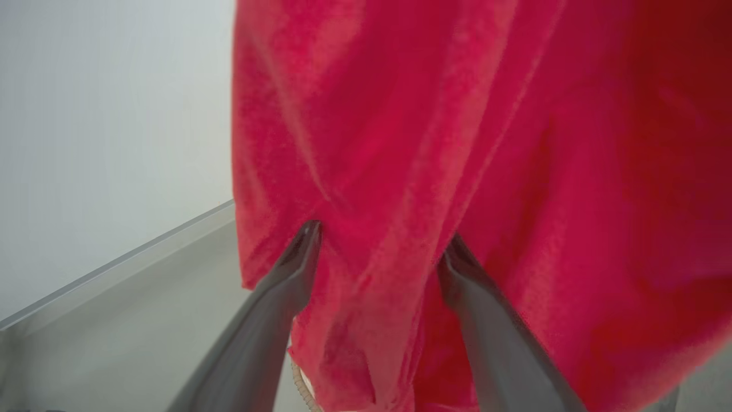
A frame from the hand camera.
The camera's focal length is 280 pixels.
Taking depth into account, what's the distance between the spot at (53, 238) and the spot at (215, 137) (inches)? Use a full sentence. The vector from the spot at (53, 238) to the spot at (215, 137) has a length of 9.6 inches.
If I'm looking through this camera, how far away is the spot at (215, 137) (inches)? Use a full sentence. In camera coordinates, the spot at (215, 137) has a depth of 17.3 inches.
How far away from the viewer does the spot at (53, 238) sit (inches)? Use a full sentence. The distance from the camera to the spot at (53, 238) is 13.5 inches.
